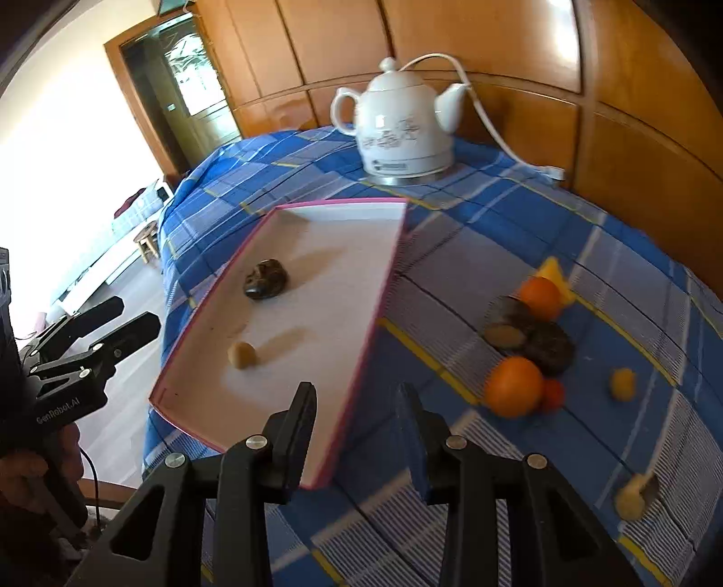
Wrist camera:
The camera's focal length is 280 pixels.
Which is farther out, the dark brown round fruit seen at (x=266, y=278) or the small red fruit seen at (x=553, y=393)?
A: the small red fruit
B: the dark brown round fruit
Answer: B
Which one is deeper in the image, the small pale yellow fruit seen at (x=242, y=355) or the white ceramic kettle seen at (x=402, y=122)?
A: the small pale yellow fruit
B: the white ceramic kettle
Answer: B
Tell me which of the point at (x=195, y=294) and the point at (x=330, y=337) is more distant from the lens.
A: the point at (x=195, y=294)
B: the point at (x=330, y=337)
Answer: A
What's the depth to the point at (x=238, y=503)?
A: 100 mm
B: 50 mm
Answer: B
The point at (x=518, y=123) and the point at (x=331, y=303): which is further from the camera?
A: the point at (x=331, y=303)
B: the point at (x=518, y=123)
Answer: B
